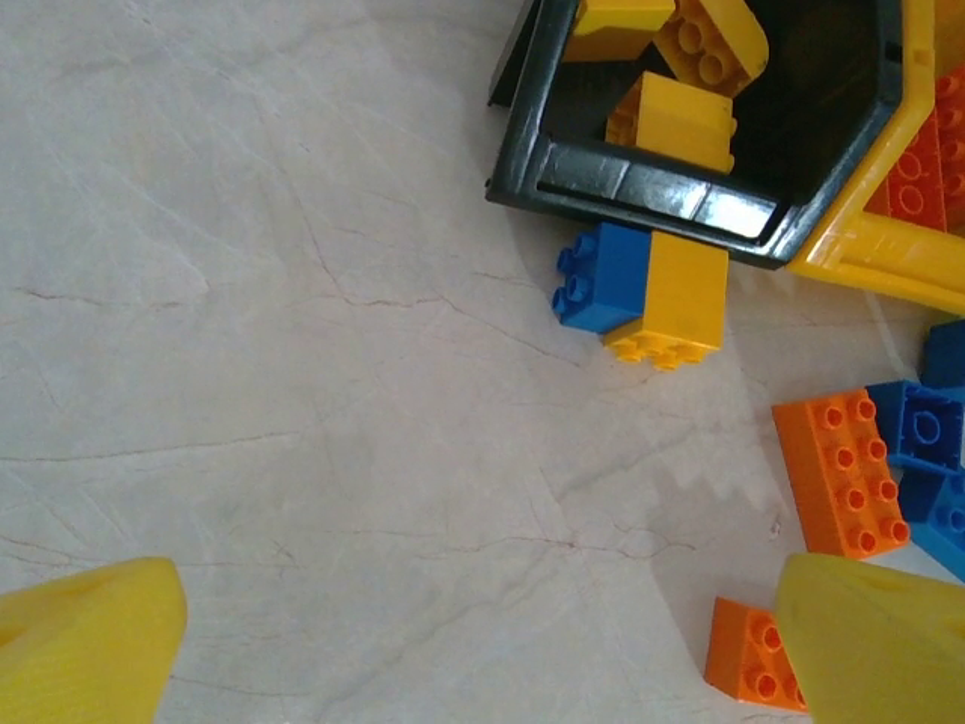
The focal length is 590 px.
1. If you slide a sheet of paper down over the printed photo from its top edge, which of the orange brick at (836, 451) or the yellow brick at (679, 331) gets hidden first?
the yellow brick
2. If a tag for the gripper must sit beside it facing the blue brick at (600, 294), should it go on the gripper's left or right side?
right
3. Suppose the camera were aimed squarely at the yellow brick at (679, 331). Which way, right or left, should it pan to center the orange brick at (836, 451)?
right
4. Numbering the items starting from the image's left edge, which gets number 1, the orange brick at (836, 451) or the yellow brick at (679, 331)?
the yellow brick
